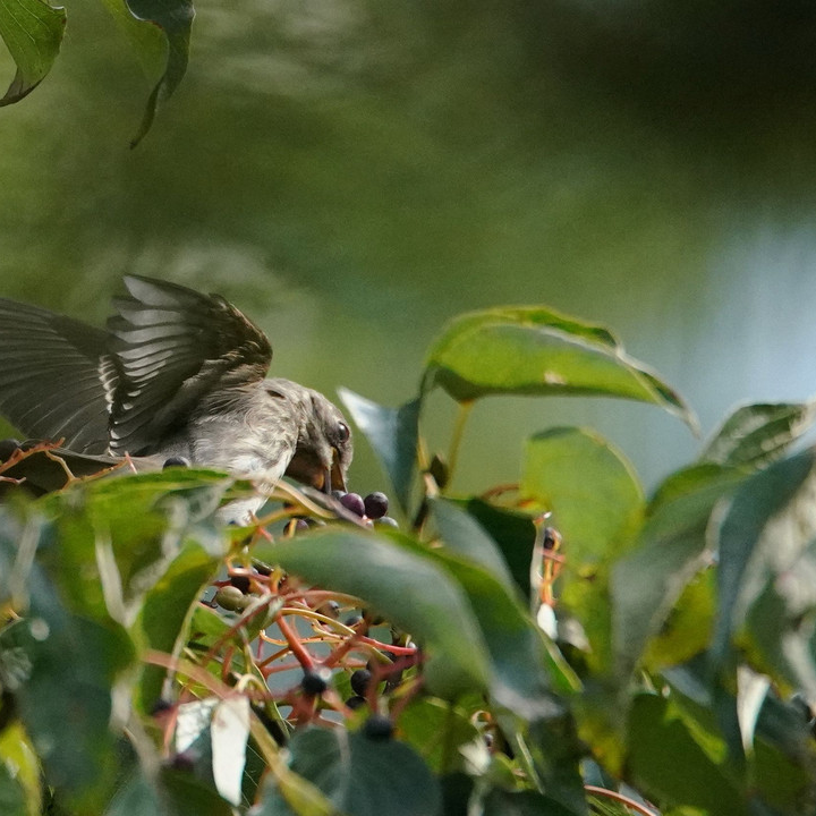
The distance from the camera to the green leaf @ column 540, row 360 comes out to 48.2 cm.
